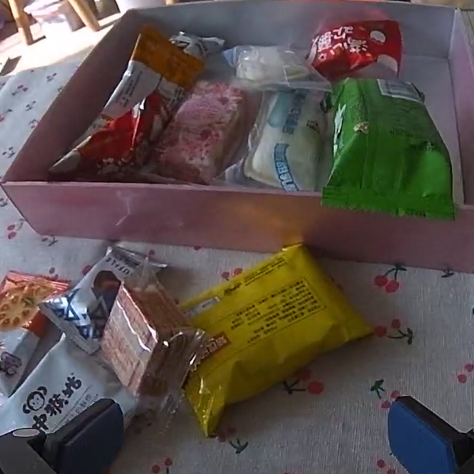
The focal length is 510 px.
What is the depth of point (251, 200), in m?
0.219
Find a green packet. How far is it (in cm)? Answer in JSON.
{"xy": [392, 163], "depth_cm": 19.9}
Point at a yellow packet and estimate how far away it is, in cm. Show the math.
Location: (275, 317)
Endpoints: (191, 372), (332, 283)
Apparent size = √((332 − 191)² + (372 − 283)²) = 167 px
Actual size ≈ 7.1 cm
Depth = focal length × actual size ÷ apparent size = 510 × 7.1 ÷ 167 = 21.7 cm
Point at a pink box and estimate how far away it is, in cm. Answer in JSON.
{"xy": [234, 218], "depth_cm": 23.2}
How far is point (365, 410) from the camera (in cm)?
20.0
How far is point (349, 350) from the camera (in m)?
0.216
